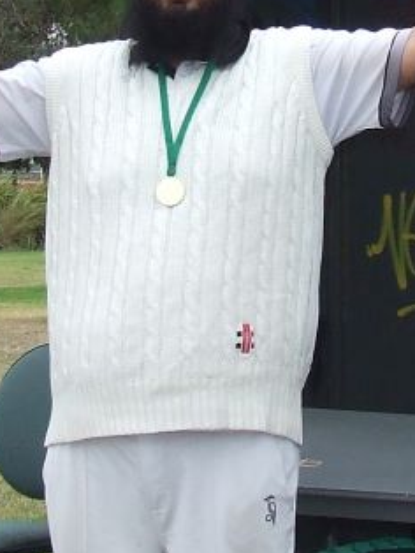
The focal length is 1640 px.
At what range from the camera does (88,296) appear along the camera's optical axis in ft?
10.2

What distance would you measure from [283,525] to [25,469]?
6.30ft

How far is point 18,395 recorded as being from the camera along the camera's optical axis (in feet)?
16.1

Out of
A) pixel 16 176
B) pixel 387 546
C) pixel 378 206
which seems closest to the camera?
pixel 387 546

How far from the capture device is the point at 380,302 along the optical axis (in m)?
5.92

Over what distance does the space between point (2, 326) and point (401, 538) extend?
12289 millimetres

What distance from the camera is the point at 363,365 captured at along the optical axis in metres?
5.94

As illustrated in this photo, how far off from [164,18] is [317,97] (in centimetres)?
33

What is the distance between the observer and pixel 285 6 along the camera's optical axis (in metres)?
5.46

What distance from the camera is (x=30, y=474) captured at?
4.90 m

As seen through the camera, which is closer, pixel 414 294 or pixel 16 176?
pixel 414 294

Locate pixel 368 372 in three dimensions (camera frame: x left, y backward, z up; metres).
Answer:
(-0.59, -5.94, -0.35)

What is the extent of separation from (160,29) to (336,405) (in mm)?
2932

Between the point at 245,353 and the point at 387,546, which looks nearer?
the point at 245,353

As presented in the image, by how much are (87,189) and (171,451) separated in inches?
20.7

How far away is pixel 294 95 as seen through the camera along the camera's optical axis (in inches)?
122

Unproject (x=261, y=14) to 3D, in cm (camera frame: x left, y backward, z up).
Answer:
(-17, -526, 83)

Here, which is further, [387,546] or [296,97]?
[387,546]

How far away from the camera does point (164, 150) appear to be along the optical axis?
10.1 ft

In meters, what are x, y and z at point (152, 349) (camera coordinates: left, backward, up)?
(0.10, -3.05, -0.14)

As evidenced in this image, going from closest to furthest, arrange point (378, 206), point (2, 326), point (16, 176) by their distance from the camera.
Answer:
point (378, 206)
point (2, 326)
point (16, 176)

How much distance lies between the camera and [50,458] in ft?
10.6

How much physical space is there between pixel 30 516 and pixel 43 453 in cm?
289
